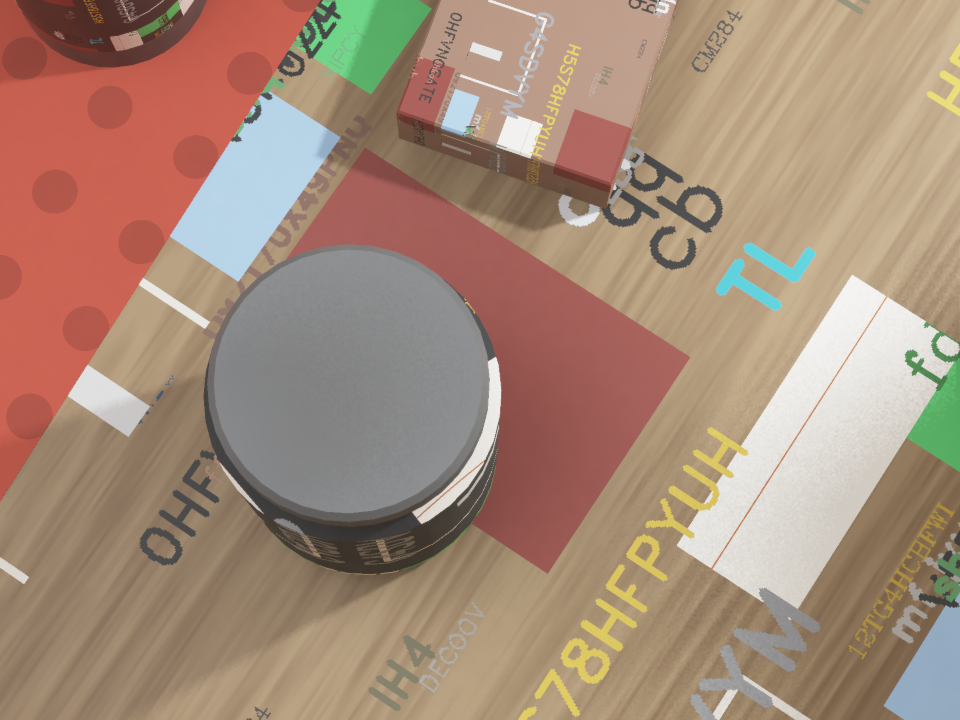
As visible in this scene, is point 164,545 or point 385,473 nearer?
point 385,473

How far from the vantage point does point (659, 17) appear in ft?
2.19

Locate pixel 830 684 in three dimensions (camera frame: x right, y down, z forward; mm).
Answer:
(110, 102, 656)

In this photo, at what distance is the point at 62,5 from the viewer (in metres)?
0.64

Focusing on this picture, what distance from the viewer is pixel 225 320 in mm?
560

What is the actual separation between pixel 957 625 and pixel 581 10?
8.98 inches

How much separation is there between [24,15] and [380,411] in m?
0.22

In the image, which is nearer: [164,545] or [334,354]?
[334,354]

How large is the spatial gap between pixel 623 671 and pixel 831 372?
0.12 metres

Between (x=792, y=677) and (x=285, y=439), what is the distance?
0.650 feet

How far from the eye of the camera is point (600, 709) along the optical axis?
0.65m

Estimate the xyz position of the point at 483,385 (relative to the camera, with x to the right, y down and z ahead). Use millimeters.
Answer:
(1, 7, 555)

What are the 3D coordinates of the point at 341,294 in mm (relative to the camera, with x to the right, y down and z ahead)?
(-37, -18, 560)

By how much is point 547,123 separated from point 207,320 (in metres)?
0.13

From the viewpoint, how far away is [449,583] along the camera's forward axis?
662 millimetres

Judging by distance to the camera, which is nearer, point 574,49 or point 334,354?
point 334,354

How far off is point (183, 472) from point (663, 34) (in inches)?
8.16

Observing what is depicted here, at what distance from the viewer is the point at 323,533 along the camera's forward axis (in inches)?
22.27

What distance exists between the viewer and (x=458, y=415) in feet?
1.81

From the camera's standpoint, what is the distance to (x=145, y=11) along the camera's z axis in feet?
2.16

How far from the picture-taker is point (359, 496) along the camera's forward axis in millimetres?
549
